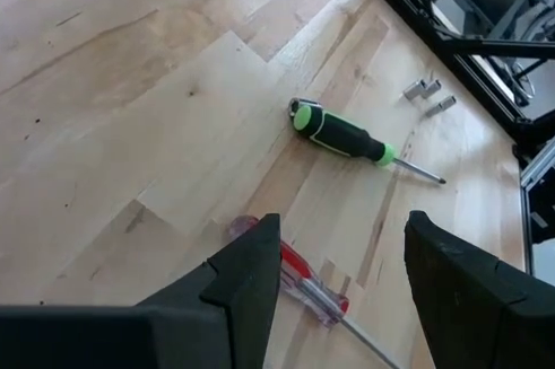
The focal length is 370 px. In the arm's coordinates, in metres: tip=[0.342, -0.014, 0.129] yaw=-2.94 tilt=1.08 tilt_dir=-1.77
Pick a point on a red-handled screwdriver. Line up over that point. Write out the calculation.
Red-handled screwdriver: at (301, 283)
Where the gripper would land: (183, 318)
Error right in the image ≈ 0.067 m
Error up in the image ≈ 0.027 m
Image right, in the arm's axes = (cos(yaw), sin(yaw)) = (cos(-2.94), sin(-2.94)) = (-0.980, -0.200)
Image up, in the arm's axes = (-sin(yaw), cos(yaw)) = (0.200, -0.980)
Move = error right × image right + error up × image up = 0.067 × (-0.980, -0.200) + 0.027 × (0.200, -0.980) = (-0.060, -0.040) m
New position = tip + move = (0.342, -0.014) + (-0.060, -0.040) = (0.282, -0.054) m
Length of the move = √((-0.060)² + (-0.040)²) = 0.072 m
Lined up before moving (within 0.02 m)? 0.072 ≥ 0.02, so no
